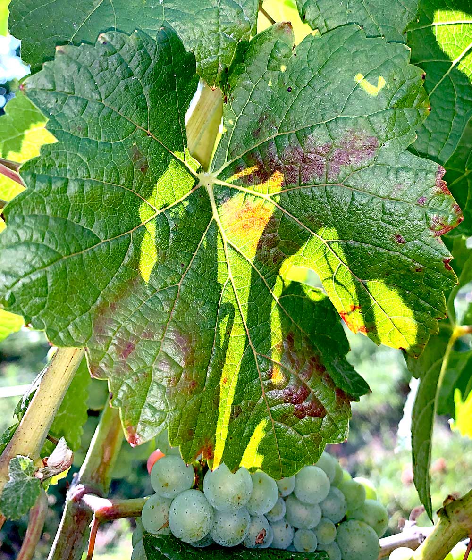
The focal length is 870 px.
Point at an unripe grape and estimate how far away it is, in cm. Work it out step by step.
Pixel: (190, 516)
Edge pixels: (189, 542), (191, 490)
Apparent size = √((191 - 189)² + (542 - 490)²) = 52 px
Physical size ≈ 1.6 cm
Depth = focal length × physical size / apparent size = 870 × 1.6 / 52 = 26.8 cm
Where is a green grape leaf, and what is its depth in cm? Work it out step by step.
Pixel: (342, 176)
Edge pixels: (272, 29), (420, 351)
Apparent size = √((420 - 272)² + (351 - 29)²) = 354 px
Physical size ≈ 10.0 cm
Depth = focal length × physical size / apparent size = 870 × 10.0 / 354 = 24.6 cm
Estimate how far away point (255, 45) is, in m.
0.243
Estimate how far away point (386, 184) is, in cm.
24.0
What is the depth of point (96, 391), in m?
0.335
